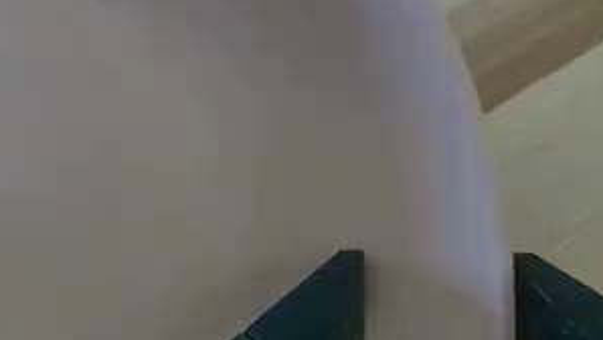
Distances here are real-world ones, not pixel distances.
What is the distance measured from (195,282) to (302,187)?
0.077ft

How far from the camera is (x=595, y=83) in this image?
11.2 centimetres

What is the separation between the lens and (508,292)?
0.10 metres

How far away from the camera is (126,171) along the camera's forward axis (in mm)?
106

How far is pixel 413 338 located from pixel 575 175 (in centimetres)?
4.2

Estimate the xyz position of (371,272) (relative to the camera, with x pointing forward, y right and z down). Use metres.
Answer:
(0.107, 0.012, 0.017)

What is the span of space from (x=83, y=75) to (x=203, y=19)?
2.0 centimetres

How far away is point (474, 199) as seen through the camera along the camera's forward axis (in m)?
0.10

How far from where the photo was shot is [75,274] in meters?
0.11

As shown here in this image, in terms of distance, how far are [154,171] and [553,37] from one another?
0.07 meters

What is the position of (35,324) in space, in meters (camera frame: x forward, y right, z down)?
(0.109, -0.041, 0.024)

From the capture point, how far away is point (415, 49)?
0.10 meters

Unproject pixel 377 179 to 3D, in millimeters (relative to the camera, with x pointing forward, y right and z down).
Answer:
(105, 12, 1)

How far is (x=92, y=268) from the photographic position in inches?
4.26

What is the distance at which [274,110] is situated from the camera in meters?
0.10

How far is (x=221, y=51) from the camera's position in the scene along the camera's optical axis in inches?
4.07

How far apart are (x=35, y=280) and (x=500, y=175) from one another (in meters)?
0.08

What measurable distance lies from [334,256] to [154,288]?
3.0 centimetres
